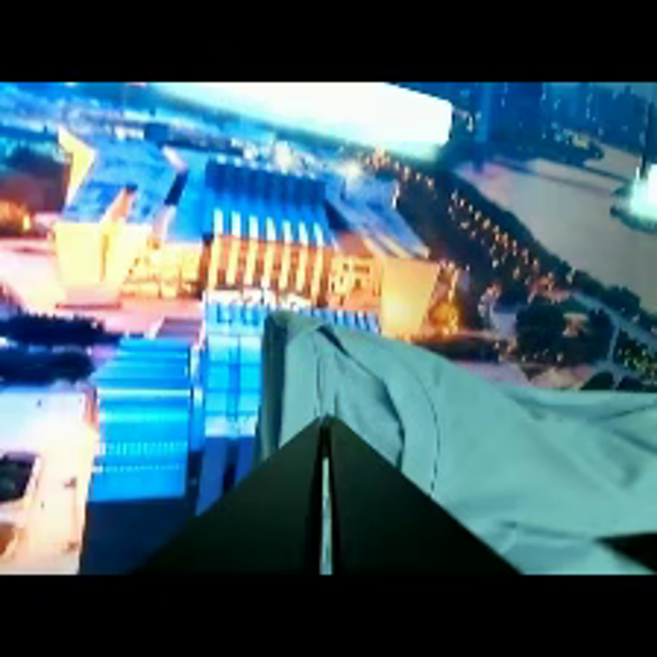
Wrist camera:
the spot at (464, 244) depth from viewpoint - 437 millimetres.
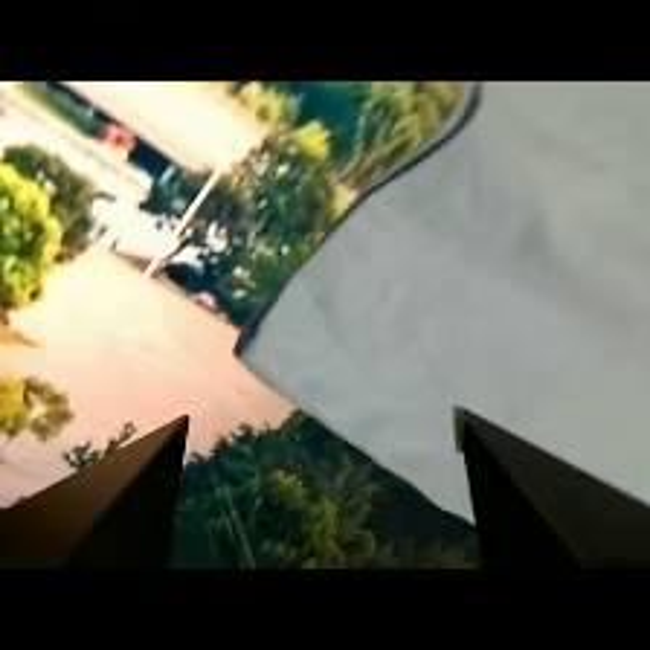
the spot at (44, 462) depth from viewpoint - 228 millimetres.
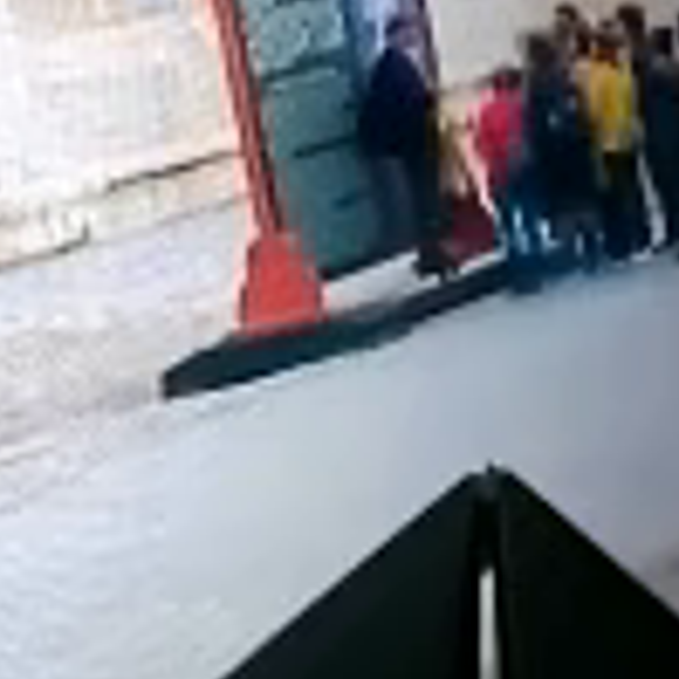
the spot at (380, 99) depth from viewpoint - 354 millimetres.
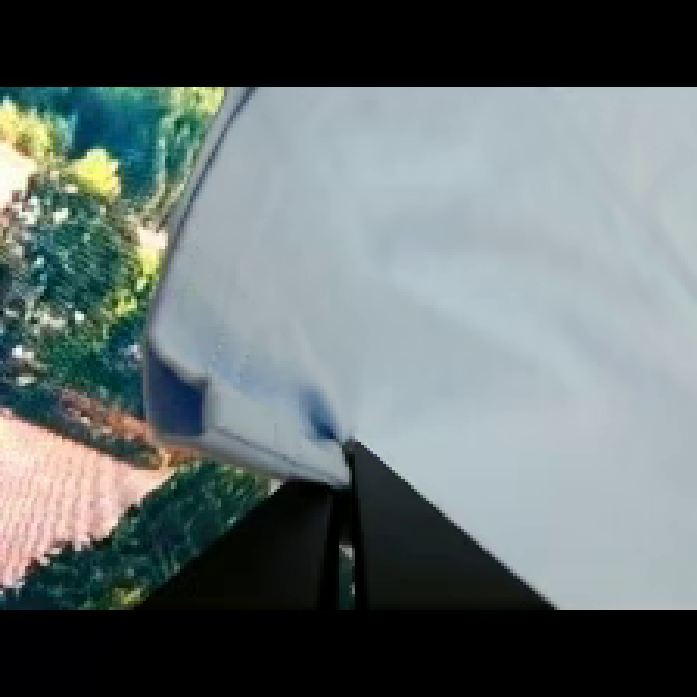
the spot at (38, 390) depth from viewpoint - 203 millimetres.
